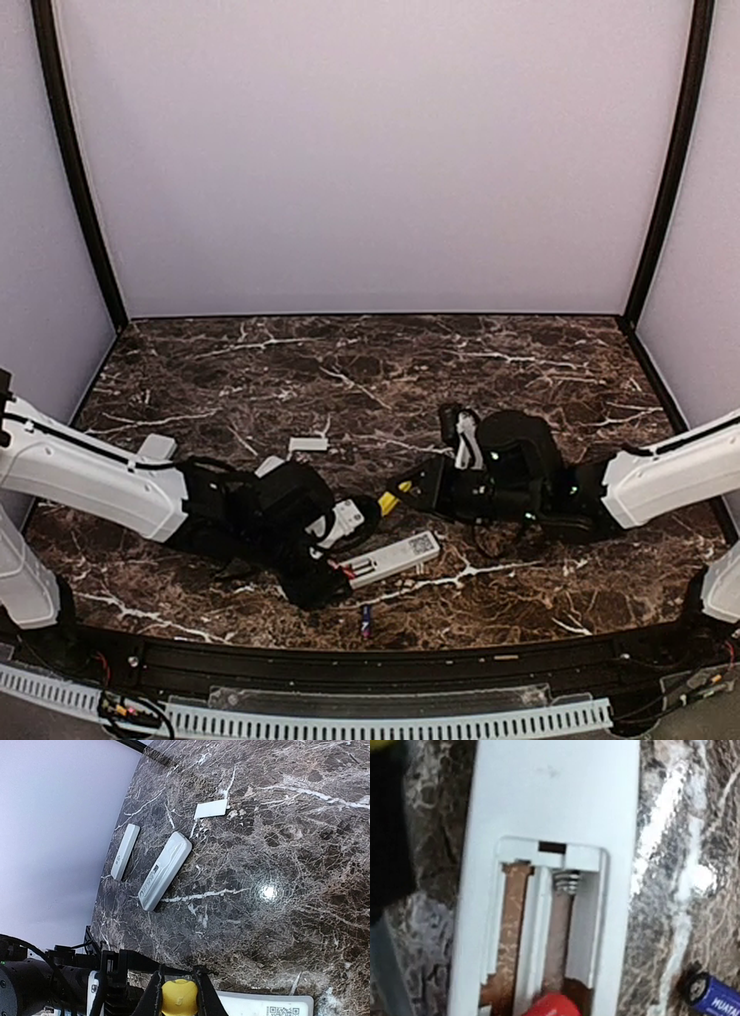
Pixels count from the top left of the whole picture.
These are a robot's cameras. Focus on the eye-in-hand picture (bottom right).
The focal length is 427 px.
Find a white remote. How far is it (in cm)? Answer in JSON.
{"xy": [555, 775], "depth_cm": 8.6}
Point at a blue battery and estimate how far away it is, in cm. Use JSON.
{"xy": [738, 1010], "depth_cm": 9.6}
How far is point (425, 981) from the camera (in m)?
0.100
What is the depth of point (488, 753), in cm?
8.5
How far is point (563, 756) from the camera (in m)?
0.086
